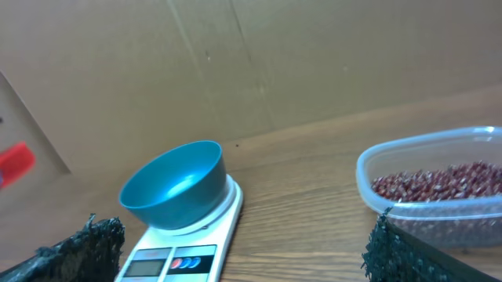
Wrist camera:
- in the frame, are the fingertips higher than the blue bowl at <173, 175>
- No.
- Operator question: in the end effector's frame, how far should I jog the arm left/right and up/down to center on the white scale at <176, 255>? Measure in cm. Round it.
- To line the gripper up with the white scale at <176, 255> in its own frame, it should move 10 centimeters left and 21 centimeters down.
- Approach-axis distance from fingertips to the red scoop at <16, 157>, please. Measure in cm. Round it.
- The fingertips would come level with the red scoop at <16, 157> after a forward move of 17 centimeters.
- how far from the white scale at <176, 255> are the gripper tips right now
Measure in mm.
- The separation between the fingertips and the white scale at <176, 255> measures 292 millimeters.
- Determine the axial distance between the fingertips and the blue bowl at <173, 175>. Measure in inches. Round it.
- In the gripper's forward direction, the gap from the tips to the blue bowl at <173, 175> measures 13 inches.
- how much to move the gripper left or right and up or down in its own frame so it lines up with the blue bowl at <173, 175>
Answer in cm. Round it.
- The sideways and vertical offset from the gripper's axis to the blue bowl at <173, 175> is 14 centimeters left and 18 centimeters down.
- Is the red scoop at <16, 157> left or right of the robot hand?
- Relative to my fingers, the red scoop at <16, 157> is on my left.
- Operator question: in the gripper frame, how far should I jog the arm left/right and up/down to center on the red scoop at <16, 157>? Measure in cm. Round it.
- To line the gripper up with the red scoop at <16, 157> in its own frame, it should move 26 centimeters left and 6 centimeters down.
